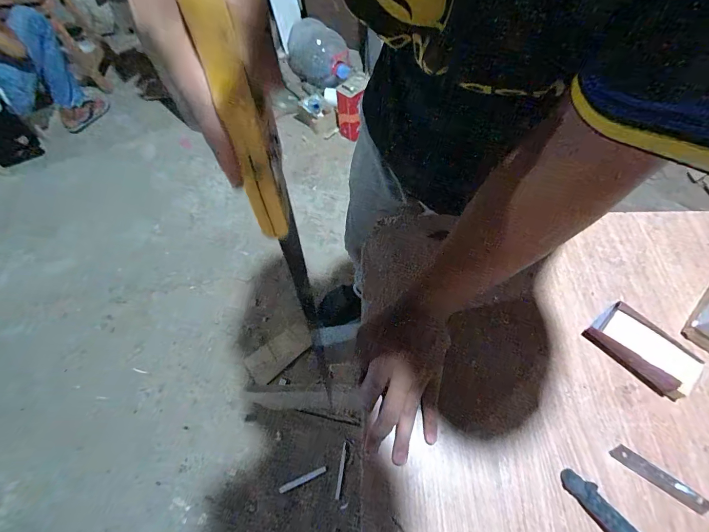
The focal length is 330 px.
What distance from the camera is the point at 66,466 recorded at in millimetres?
1033

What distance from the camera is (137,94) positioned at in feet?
6.29

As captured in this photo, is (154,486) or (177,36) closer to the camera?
(177,36)

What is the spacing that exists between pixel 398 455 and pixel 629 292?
0.37 metres

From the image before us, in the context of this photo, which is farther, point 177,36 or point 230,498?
point 230,498

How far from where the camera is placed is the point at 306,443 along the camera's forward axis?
101.2 centimetres

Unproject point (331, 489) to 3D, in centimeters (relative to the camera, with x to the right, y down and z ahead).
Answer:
(-6.8, 64.9, 96.5)

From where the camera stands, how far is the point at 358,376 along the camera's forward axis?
3.656 feet

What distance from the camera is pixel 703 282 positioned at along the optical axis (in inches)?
17.65

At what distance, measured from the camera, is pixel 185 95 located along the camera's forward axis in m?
0.18

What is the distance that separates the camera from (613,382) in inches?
15.43

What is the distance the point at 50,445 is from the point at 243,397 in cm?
61.9

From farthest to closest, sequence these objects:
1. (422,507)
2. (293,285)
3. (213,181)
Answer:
(213,181)
(293,285)
(422,507)

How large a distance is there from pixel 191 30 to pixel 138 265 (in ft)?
4.83

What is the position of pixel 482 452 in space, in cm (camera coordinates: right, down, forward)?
(13.8, 20.2, 36.0)

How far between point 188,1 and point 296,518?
3.718 ft

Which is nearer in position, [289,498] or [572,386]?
[572,386]

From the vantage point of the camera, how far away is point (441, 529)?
1.081 ft

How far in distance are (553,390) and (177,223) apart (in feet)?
5.02

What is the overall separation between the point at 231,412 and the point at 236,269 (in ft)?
1.75

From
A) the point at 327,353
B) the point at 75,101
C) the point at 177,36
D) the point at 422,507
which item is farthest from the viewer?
the point at 75,101

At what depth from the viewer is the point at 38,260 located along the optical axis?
135.3 centimetres

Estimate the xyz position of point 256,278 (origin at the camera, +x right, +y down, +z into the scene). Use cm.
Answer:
(-38.8, 5.1, 131.9)
